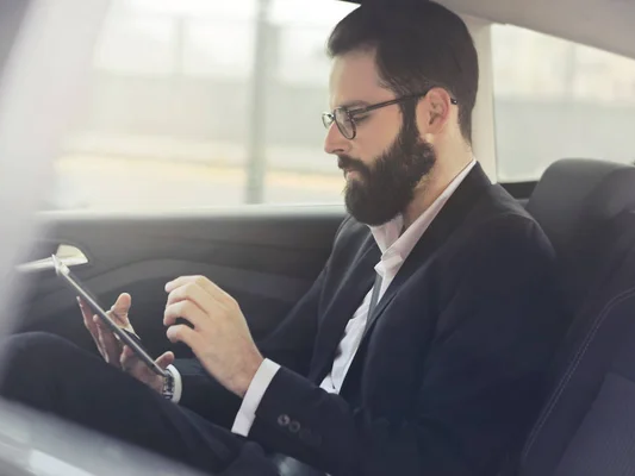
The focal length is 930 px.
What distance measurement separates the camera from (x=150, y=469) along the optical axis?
1.19 metres

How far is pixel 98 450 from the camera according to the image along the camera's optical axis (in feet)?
3.66

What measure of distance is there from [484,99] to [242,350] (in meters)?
1.07

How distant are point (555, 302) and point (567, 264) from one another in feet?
0.75

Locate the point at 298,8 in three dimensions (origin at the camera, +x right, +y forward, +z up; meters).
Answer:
(-0.04, 1.93, 0.48)

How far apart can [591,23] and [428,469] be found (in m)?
0.99

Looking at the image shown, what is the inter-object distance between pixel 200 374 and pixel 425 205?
510 millimetres

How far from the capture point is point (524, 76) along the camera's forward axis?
218 centimetres

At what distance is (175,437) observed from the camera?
1.33 metres

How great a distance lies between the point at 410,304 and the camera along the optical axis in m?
1.42

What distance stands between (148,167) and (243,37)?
13.5 inches

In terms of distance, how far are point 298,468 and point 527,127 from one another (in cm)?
113

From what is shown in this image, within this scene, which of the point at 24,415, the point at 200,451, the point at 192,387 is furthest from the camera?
the point at 192,387

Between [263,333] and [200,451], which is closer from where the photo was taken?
[200,451]

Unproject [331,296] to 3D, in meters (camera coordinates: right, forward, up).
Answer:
(0.03, 1.77, -0.11)

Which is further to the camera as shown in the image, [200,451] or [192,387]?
[192,387]

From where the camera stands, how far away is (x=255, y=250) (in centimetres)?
226

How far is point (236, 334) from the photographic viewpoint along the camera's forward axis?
133 cm

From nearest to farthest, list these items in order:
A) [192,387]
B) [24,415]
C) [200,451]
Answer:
[24,415]
[200,451]
[192,387]

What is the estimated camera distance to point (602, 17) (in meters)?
1.77

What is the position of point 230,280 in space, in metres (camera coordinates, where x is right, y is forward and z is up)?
(-0.21, 2.20, -0.10)

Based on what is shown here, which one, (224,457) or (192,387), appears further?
(192,387)

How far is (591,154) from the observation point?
2347mm
